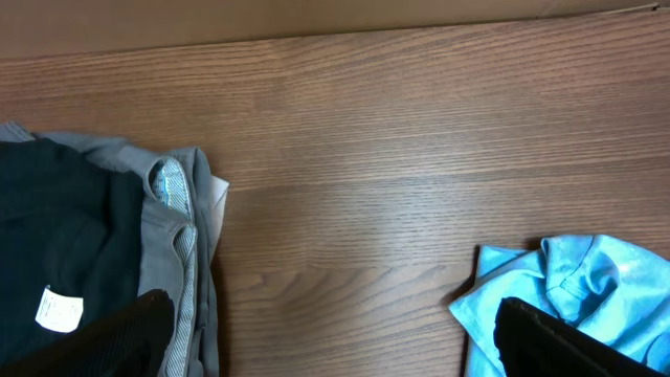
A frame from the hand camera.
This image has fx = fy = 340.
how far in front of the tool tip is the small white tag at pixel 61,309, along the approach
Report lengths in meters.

0.116 meters.

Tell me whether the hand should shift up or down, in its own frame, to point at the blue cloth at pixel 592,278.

Move the gripper down.

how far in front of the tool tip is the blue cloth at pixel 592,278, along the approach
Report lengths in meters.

0.175 meters.

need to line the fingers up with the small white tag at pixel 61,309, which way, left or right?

Pretty sure it's left.

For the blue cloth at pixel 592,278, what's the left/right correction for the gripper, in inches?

Best guess: 9.4 inches right.

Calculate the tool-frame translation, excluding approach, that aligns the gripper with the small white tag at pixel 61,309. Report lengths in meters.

Shift 0.205 meters left and 0.120 meters down.

